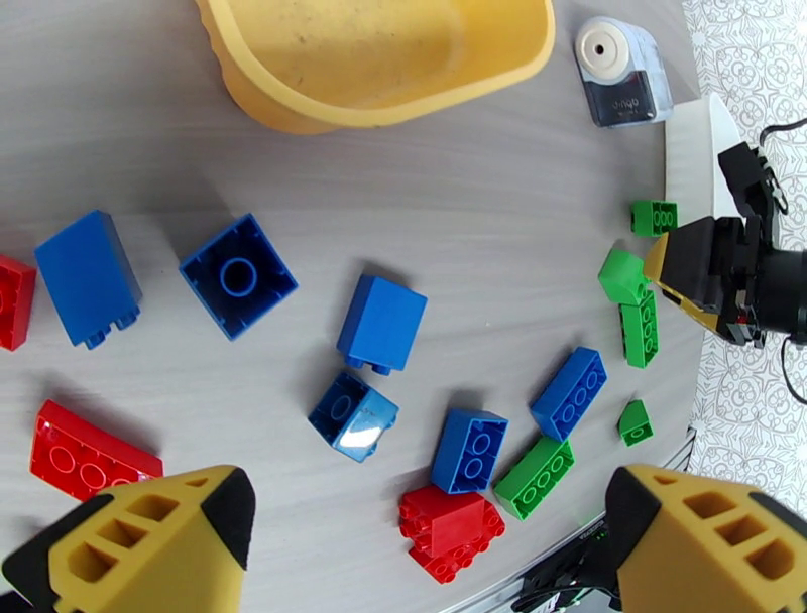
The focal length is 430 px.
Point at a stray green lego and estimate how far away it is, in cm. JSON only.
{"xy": [531, 480], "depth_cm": 26.5}
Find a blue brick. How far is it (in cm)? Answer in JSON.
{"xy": [85, 269], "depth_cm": 10.9}
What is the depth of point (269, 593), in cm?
18.8
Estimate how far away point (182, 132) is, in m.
0.15
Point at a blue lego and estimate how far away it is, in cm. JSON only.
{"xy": [384, 314], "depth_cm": 19.6}
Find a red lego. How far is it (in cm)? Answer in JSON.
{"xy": [82, 461], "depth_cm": 11.7}
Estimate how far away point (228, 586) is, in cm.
7.2
